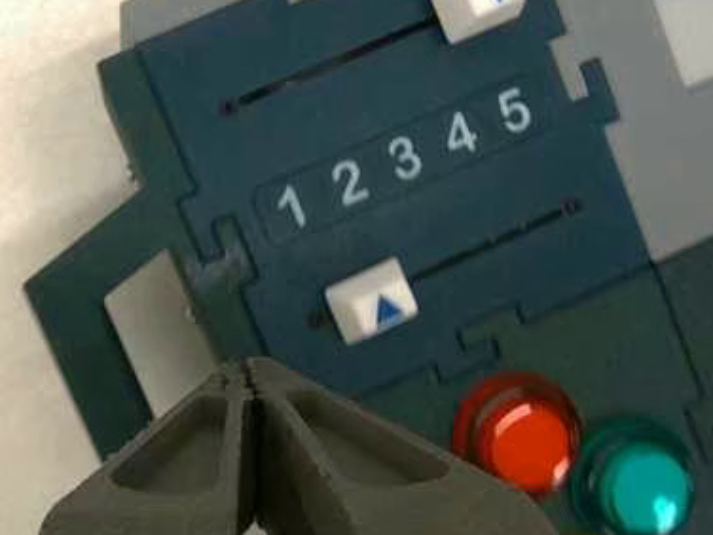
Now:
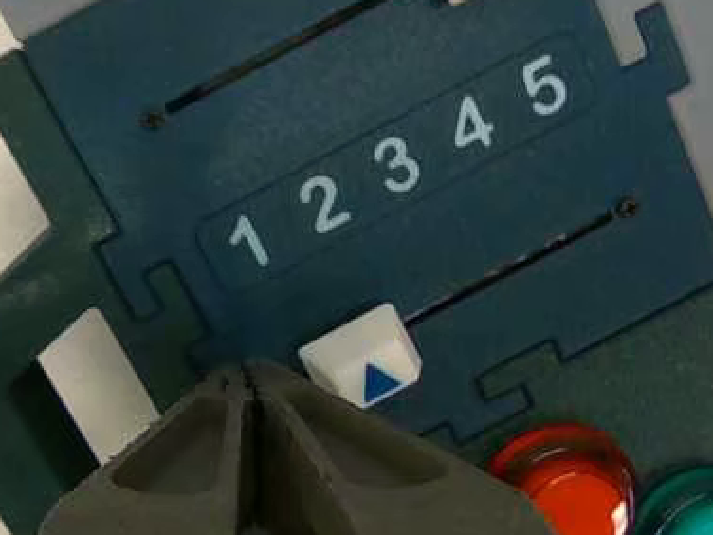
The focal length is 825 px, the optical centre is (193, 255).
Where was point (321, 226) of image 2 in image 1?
[346, 199]
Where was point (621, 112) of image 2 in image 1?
[569, 135]
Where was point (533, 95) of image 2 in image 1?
[506, 116]
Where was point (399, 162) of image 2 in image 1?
[406, 156]
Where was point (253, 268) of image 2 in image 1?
[293, 227]
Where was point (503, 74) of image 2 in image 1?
[485, 99]
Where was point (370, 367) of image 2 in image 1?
[381, 298]
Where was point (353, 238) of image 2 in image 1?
[370, 210]
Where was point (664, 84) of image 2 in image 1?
[601, 117]
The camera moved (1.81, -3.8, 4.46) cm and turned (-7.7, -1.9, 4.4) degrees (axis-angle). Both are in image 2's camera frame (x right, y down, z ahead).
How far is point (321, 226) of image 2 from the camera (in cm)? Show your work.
Same point in image 1: (346, 199)
Lens distortion: small
With the camera's turn undone = (346, 199) rotated by (7.7, 1.9, -4.4) degrees = (369, 72)
Parallax in y = 72 − 226 = -154 px
Pixels from centre = 72 − 255 = -183 px
Depth = (focal length × move down − pixels from centre × move ahead) ÷ parallax = (825 × (-3.8) − (-183) × 4.46) ÷ (-154) = (-3135 − (-816.18)) ÷ (-154) = -2318.82 ÷ (-154) = 15.1 cm
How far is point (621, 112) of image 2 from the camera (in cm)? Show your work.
Same point in image 1: (569, 135)
Lens distortion: small
With the camera's turn undone = (569, 135) rotated by (7.7, 1.9, -4.4) degrees = (600, -15)
Parallax in y = -15 − 112 = -127 px
Pixels from centre = -15 − 255 = -270 px
Depth = (focal length × move down − pixels from centre × move ahead) ÷ parallax = (825 × (-3.8) − (-270) × 4.46) ÷ (-127) = (-3135 − (-1204.2)) ÷ (-127) = -1930.8 ÷ (-127) = 15.2 cm
